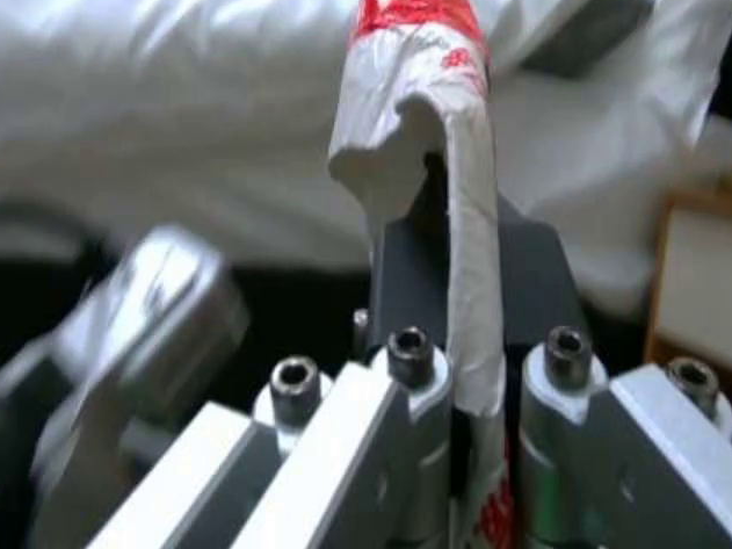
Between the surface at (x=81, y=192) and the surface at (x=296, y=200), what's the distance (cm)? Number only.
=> 19.3
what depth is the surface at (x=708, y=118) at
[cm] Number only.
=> 81.6
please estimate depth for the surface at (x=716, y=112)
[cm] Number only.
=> 92.2
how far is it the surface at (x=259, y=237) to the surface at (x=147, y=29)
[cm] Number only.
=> 18.0
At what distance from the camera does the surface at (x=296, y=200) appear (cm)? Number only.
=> 59.0
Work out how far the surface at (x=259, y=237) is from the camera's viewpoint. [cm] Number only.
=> 58.7
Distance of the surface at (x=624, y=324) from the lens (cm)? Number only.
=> 83.9
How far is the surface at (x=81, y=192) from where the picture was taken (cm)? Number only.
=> 51.1
